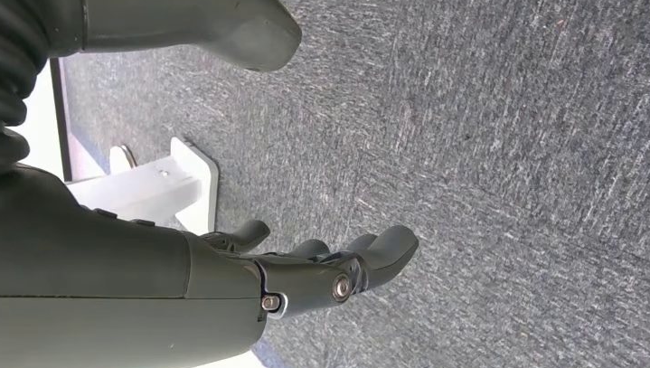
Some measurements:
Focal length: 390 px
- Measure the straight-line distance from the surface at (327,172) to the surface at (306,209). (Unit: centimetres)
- 11.4 centimeters
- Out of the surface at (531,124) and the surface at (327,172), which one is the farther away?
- the surface at (327,172)
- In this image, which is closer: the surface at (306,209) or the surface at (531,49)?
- the surface at (531,49)
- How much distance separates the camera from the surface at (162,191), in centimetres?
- 100.8 centimeters
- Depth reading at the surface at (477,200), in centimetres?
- 57.9 centimeters
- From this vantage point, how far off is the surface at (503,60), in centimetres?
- 50.9 centimeters
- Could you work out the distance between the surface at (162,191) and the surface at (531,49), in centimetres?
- 87.9 centimeters
